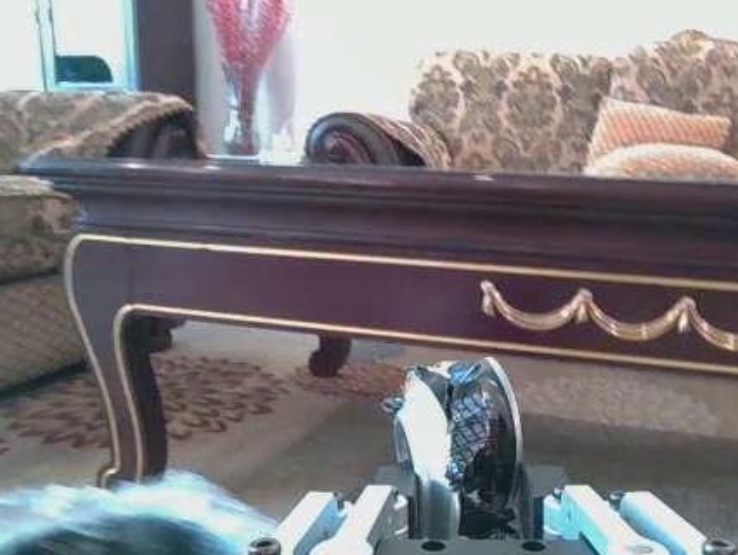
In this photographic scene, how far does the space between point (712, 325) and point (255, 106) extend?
9.278 feet

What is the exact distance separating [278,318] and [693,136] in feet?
6.230

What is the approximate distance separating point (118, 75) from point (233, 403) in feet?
6.723

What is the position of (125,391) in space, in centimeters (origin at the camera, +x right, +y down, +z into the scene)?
(-35.4, 16.8, 101.8)

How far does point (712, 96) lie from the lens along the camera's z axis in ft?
7.544

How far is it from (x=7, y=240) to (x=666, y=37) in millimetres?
2379

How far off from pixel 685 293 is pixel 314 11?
2761mm

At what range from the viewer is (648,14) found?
8.567 feet

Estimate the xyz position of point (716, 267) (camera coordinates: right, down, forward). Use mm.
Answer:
(370, -11, 694)

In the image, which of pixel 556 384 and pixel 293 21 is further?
pixel 293 21

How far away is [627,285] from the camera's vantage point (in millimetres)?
731

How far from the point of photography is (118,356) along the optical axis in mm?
1014

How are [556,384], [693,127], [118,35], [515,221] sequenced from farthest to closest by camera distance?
[118,35] > [693,127] > [556,384] > [515,221]

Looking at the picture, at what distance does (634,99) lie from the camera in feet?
7.837

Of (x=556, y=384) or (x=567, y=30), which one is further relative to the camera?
(x=567, y=30)

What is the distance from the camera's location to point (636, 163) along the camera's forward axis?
73.30 inches

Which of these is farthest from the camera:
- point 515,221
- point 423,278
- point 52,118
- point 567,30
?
point 567,30

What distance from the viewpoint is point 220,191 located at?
2.884 feet

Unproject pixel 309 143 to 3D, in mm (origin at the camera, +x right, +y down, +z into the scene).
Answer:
(-183, -417, 2190)

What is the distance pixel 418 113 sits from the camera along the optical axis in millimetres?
2674

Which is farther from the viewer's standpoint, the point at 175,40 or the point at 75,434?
the point at 175,40

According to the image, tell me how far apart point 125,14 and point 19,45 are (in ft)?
2.130

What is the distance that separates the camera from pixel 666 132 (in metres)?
2.269
